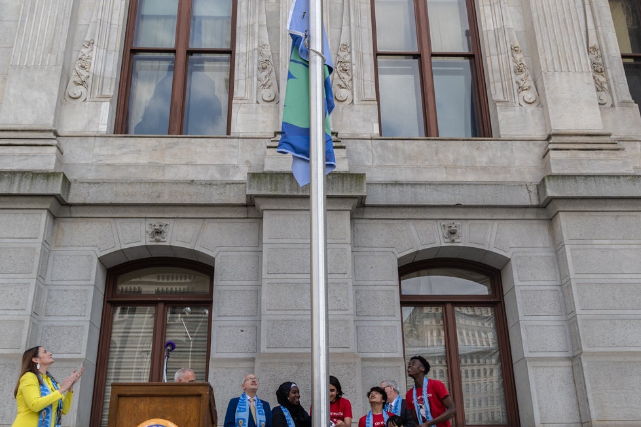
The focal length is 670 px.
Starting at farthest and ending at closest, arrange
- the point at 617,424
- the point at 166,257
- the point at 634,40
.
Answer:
the point at 634,40 > the point at 166,257 > the point at 617,424

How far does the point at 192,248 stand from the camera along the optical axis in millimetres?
10932

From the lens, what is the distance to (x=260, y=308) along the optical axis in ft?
34.3

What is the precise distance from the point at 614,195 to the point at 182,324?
7.36 meters

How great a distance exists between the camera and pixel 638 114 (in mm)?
12591

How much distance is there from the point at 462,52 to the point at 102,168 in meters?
7.23

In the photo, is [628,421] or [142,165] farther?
[142,165]

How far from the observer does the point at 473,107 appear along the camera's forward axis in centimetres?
1310

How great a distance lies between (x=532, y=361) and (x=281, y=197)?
4663mm

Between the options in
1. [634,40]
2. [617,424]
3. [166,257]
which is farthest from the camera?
[634,40]

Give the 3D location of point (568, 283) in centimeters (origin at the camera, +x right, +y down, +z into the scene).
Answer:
(390, 111, 1067)

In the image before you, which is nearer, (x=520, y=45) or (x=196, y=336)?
(x=196, y=336)

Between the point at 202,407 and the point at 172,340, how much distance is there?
582 cm

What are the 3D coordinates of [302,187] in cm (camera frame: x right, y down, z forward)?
(-29, -41, 1077)

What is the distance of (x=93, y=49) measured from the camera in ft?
41.0

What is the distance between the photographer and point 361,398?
972 centimetres

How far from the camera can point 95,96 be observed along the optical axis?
39.8ft

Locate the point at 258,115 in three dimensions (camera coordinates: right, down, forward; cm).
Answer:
(-109, -173, 1198)

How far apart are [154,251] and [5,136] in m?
3.18

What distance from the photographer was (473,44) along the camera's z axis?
1356cm

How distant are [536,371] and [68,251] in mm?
7600

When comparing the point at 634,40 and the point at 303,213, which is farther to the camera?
the point at 634,40

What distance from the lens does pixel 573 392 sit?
1019 cm
